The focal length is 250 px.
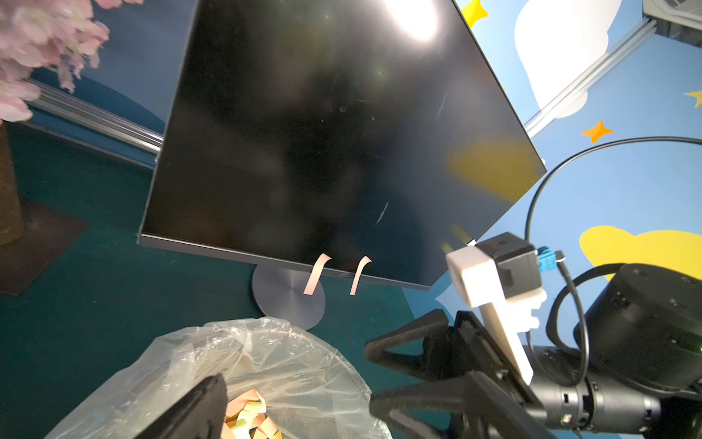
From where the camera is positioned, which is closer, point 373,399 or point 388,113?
point 373,399

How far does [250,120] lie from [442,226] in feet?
1.26

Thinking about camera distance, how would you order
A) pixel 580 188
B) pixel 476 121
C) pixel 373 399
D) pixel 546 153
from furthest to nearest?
pixel 546 153 → pixel 580 188 → pixel 476 121 → pixel 373 399

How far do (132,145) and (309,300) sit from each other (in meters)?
0.48

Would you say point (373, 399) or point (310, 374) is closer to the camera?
point (373, 399)

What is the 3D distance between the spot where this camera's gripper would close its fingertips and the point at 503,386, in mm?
133

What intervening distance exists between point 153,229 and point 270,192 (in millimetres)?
128

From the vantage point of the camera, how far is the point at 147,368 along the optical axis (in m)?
0.16

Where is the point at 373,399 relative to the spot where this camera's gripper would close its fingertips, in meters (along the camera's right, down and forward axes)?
(0.022, 0.071, 0.104)

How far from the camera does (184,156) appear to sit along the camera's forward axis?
233 mm

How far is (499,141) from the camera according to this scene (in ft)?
1.24

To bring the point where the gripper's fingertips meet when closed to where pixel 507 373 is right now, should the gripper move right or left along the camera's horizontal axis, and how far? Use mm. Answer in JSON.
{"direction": "right", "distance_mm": 115}

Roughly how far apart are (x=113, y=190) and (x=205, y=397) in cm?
56.2

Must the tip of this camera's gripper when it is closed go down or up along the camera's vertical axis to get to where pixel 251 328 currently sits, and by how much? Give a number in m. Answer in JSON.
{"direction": "down", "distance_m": 0.021}

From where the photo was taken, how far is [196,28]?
0.18 metres

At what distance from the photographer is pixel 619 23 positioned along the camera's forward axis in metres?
0.60

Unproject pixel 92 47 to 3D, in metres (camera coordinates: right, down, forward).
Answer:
(-0.226, -0.161, 0.220)

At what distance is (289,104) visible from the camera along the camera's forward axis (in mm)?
237

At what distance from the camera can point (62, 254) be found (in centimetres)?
36.5

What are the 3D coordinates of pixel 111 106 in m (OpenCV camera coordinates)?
(-0.453, -0.240, 0.474)

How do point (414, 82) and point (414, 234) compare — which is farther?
point (414, 234)

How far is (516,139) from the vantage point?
0.39 m

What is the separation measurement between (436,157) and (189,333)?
34.7cm

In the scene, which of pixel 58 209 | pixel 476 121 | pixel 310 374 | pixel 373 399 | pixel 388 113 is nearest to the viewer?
pixel 373 399

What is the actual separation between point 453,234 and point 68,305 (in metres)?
0.64

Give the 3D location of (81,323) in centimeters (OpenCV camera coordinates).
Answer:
(-36.6, 10.9, 33.9)

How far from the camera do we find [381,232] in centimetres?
42.3
